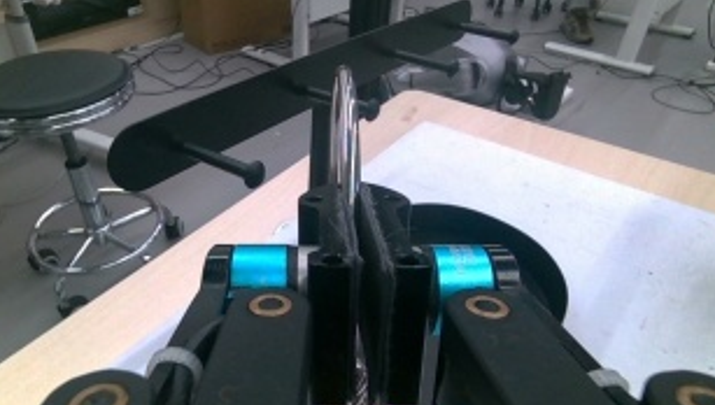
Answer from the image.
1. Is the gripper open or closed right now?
It is closed around a shiny metal loop.
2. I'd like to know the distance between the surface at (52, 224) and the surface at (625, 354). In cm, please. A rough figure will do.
137 cm
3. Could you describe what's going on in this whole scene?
A black robot gripper with shiny blue parts is holding a shiny metal loop above a light wooden table with a white sheet on it. In front of it stands a black rack with several pegs sticking out. Behind the table are a round black stool on wheels, a cardboard box and cables on a grey floor.
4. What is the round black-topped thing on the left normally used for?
Sitting on
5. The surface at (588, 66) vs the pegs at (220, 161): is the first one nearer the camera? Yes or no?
no
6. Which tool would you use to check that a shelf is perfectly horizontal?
A spirit level
